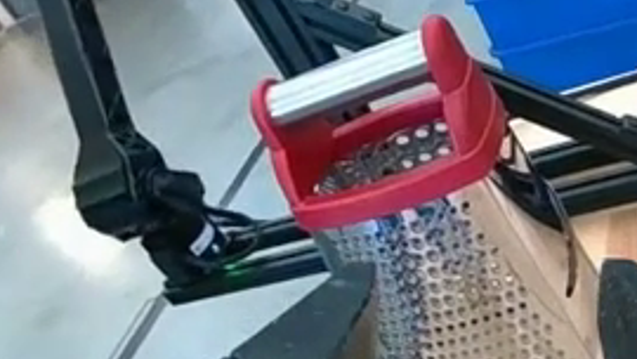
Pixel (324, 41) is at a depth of 535mm.
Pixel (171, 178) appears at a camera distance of 722mm.
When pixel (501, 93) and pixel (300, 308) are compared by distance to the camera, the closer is pixel (300, 308).
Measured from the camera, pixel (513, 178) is 383mm away.
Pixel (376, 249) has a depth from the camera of 386mm.
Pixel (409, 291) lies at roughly 399mm from the camera.
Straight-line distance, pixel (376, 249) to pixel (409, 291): 32mm.
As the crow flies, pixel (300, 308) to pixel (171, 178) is 647mm.
